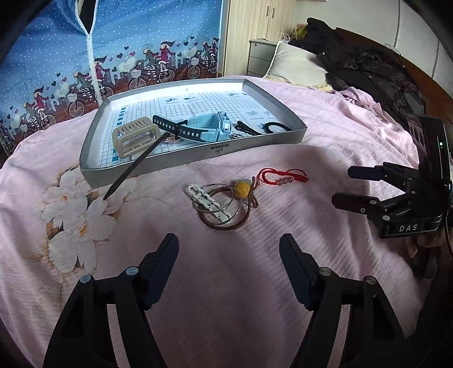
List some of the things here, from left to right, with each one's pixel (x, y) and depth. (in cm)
1. beige plastic hair clip: [129, 139]; 18.1 cm
2. light blue watch: [213, 127]; 24.0 cm
3. gray tray: [241, 99]; 36.0 cm
4. black hair clip: [241, 126]; 27.7 cm
5. brown cord bracelet: [252, 202]; 18.8 cm
6. gray bedside cabinet: [262, 52]; 91.2 cm
7. red string bracelet: [289, 176]; 21.9 cm
8. white pillow: [292, 64]; 65.9 cm

